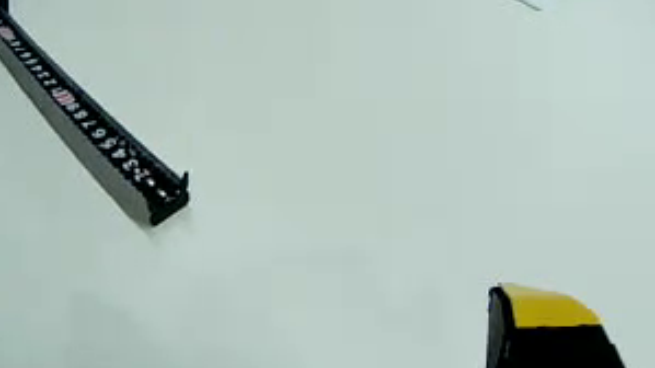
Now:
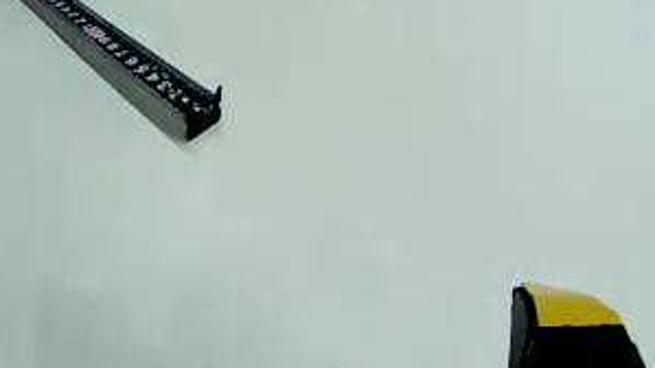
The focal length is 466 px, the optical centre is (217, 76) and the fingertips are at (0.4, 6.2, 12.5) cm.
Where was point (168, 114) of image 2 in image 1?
[133, 196]
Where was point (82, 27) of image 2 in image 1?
[51, 90]
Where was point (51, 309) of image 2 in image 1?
out of view
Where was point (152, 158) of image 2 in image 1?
[115, 244]
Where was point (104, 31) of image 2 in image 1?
[73, 96]
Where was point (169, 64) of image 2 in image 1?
[137, 140]
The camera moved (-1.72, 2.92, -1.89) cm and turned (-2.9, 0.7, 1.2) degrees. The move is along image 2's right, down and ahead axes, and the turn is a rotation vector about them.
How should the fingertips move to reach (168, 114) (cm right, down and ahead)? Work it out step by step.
Match in image 1: (133, 196)
Lens distortion: small
Corrected for the turn = (133, 196) rotated by (2.9, -0.7, -1.2) degrees = (130, 173)
Parallax in y = 173 - 114 = 59 px
Pixels from centre = 173 - 76 = 97 px
Depth = (focal length * move down - pixels from centre * move ahead) / parallax = (466 * 2.92 - 97 * (-1.89)) / 59 = (1360.72 - (-183.33)) / 59 = 1544.05 / 59 = 26.2 cm
Right of the camera = (x - centre x) * depth / focal length = (168 - 217) * 26.2 / 466 = -2.8 cm
Down from the camera = (y - centre y) * depth / focal length = (114 - 76) * 26.2 / 466 = 2.1 cm
Offset = (right, down, depth) - fingertips = (-2.8, 2.1, 26.2) - (0.4, 6.2, 12.5) = (-3.2, -4.1, 13.7) cm
Would the fingertips close on that exact spot? no
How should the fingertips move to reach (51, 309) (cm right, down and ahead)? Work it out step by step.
Match in image 1: out of view, so can't triangulate
Depth: about 16.9 cm
Right of the camera: about -7.0 cm
Down from the camera: about 9.8 cm
Offset = (right, down, depth) - fingertips = (-7.0, 9.8, 16.9) - (0.4, 6.2, 12.5) = (-7.4, 3.6, 4.4) cm
Would the fingertips close on that exact spot? no
